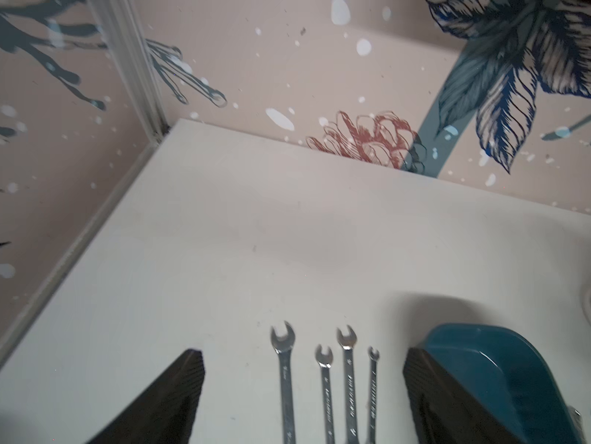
### Would point column 258, row 406 be more than 60 centimetres from the camera in this shot? Return a boolean.
false

### What's the straight distance from point column 430, row 306 over to point column 549, row 85?
approximately 40.0 centimetres

### How far are point column 572, row 290 and point column 180, row 224 from each other?
approximately 70.5 centimetres

### Tell me the distance between the camera and point column 236, row 253.
approximately 41.0 centimetres

### Distance from point column 236, row 253 to point column 96, row 157?
approximately 30.5 centimetres

### Which one is closer to the lens, point column 430, row 306 or point column 96, row 157, in this image?
point column 430, row 306

### Tell me the distance from the viewpoint to point column 549, row 85.
approximately 39.1 centimetres

